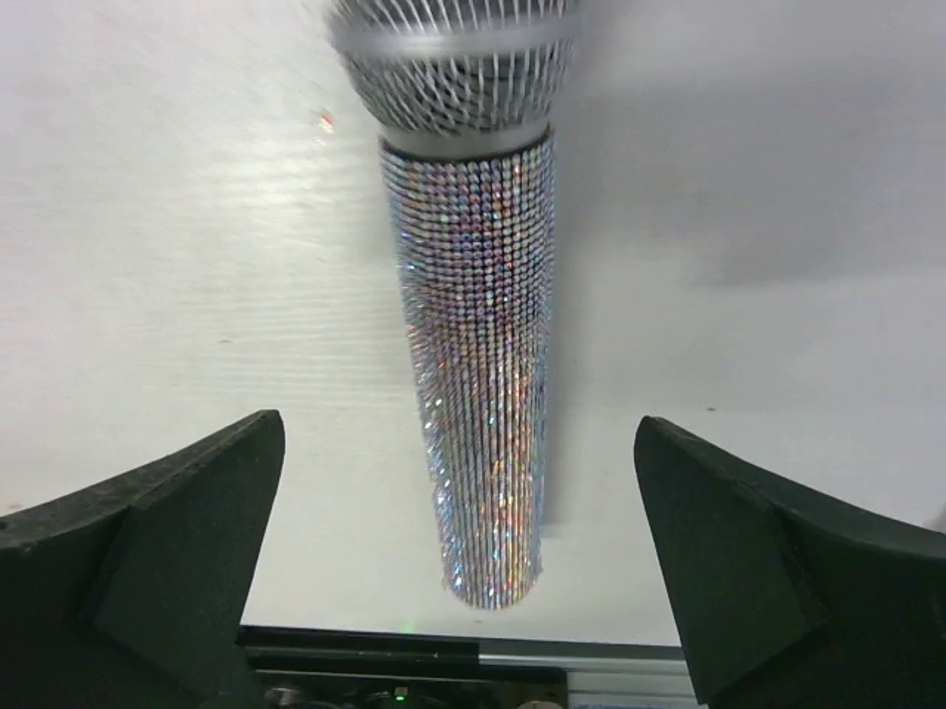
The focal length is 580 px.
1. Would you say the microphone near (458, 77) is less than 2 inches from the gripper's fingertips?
nope
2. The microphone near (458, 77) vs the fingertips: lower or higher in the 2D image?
higher
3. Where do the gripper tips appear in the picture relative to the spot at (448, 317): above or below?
below
